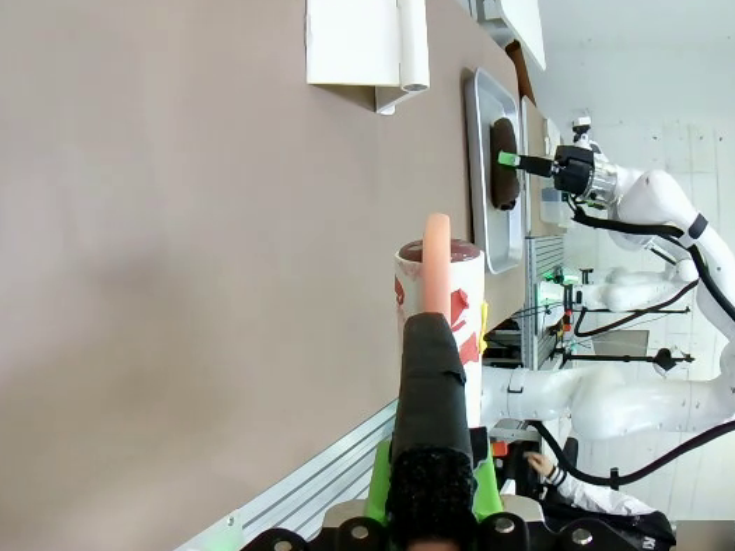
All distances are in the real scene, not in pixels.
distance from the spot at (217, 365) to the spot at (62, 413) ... 0.124 m
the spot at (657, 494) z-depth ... 3.593 m
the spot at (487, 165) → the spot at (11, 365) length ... 0.819 m
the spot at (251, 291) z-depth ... 0.377 m
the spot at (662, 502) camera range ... 3.567 m
